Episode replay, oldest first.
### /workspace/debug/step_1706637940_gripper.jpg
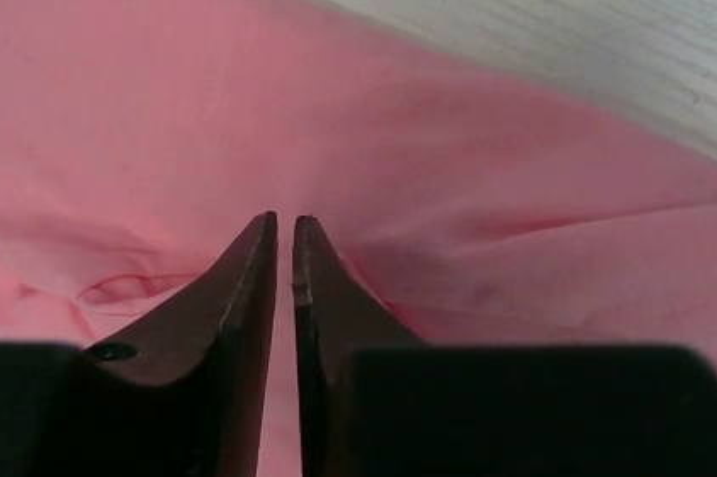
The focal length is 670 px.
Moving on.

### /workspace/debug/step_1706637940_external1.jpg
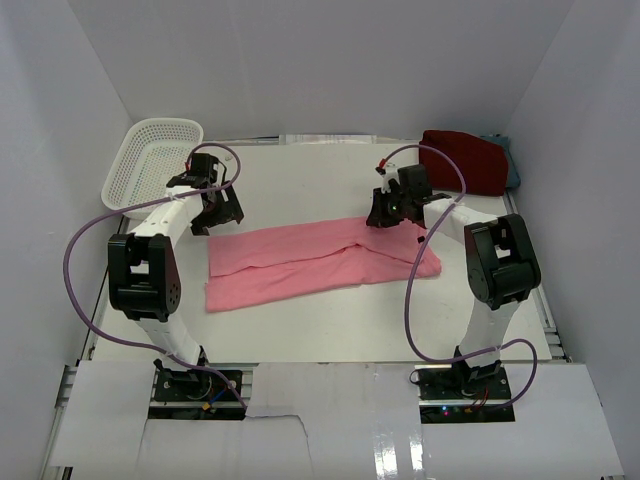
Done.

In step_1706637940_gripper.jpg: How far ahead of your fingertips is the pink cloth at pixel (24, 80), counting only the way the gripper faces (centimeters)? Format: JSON {"value_cm": 7.6}
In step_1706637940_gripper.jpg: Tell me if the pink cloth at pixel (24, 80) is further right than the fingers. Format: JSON {"value": false}
